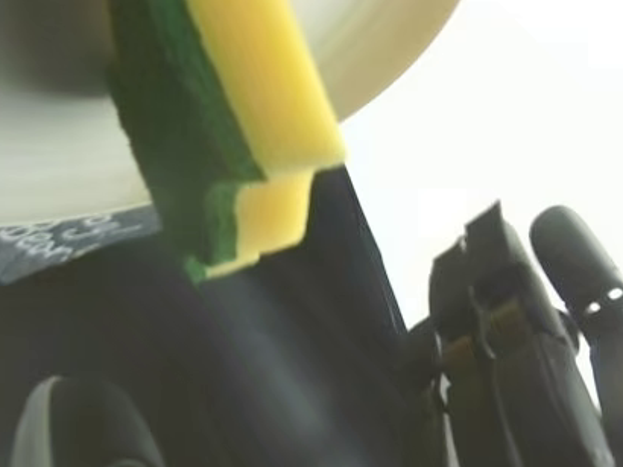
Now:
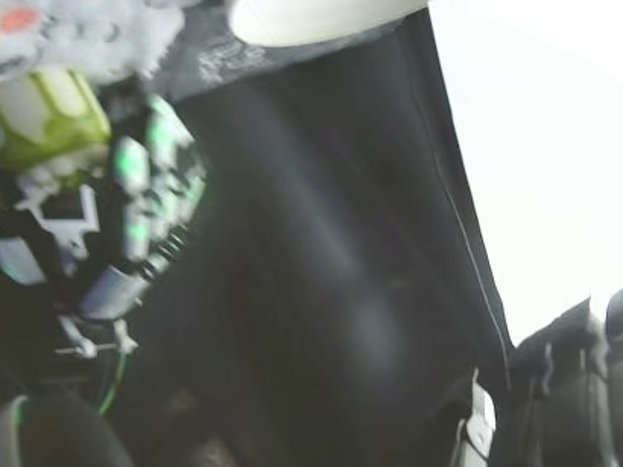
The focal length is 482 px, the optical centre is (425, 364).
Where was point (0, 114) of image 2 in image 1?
out of view
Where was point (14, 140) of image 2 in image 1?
out of view
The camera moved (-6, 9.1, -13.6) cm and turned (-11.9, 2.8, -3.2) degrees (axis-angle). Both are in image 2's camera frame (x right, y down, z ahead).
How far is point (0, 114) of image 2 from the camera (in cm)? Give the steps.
Same point in image 1: out of view, so can't triangulate
Depth ≈ 24.1 cm
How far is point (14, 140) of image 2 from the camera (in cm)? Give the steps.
Same point in image 1: out of view, so can't triangulate
Depth ≈ 24.7 cm
